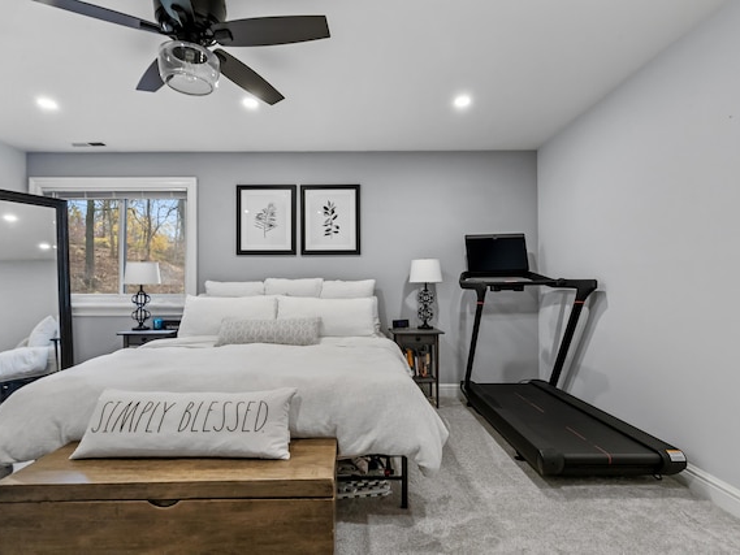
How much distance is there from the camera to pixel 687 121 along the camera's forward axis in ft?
7.78

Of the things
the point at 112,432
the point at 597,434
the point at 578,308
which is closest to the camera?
the point at 112,432

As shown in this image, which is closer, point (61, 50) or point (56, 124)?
point (61, 50)

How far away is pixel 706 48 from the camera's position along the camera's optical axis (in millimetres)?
2244

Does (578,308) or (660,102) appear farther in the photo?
(578,308)

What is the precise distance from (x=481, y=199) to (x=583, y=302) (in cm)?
159

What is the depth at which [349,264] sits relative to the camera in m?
4.22

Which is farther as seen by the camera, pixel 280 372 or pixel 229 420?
pixel 280 372

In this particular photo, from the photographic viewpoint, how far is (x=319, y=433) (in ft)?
6.25

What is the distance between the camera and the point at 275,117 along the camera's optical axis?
335 centimetres

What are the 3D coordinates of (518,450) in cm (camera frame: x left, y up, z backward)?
(-91, -106, -250)

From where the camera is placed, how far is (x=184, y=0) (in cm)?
157

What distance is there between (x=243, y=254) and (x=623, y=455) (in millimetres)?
3546

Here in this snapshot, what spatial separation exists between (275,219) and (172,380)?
248 centimetres

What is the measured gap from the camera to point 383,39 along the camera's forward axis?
7.59 feet

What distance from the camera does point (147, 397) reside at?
178 cm

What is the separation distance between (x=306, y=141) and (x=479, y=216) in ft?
6.36

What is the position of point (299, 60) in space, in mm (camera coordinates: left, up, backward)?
(446, 1368, -2521)

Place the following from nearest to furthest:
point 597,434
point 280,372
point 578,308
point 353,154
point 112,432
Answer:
1. point 112,432
2. point 280,372
3. point 597,434
4. point 578,308
5. point 353,154

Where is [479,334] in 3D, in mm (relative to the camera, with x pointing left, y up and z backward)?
(-1138, -601, -4258)

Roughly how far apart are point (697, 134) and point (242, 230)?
3.69 meters

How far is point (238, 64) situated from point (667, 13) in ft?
7.46

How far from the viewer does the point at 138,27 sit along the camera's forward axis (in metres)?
1.74
